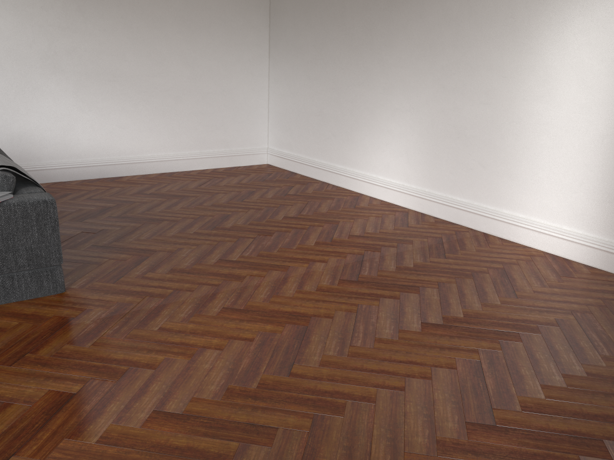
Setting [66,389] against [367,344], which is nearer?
[66,389]

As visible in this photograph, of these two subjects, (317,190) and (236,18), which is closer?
(317,190)

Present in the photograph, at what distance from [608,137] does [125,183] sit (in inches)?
204

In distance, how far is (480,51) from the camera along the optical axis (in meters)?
5.13

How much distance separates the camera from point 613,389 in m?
2.76

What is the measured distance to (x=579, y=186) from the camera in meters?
4.53

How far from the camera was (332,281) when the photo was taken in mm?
3998

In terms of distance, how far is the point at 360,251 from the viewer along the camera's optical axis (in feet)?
15.3

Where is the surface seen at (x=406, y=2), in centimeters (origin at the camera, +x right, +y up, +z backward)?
(103, 234, -577)

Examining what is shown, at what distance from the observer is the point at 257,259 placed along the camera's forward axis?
173 inches

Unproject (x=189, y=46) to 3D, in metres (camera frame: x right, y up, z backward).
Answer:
(-1.54, 2.41, -7.31)

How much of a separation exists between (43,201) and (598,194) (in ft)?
13.3

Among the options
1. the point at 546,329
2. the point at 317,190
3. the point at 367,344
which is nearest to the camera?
the point at 367,344

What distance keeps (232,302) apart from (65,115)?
431 centimetres

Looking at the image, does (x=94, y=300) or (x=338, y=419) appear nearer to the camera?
(x=338, y=419)

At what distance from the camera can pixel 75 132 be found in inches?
266

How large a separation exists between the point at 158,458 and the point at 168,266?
214 centimetres

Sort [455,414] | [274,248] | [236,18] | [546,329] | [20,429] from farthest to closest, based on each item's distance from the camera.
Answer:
[236,18], [274,248], [546,329], [455,414], [20,429]

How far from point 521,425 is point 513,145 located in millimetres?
3133

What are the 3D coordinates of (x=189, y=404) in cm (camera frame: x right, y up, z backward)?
(-54, -80, -251)

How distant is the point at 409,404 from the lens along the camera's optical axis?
258 cm

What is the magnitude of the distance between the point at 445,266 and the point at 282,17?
4.77 metres

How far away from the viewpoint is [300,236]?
501 centimetres
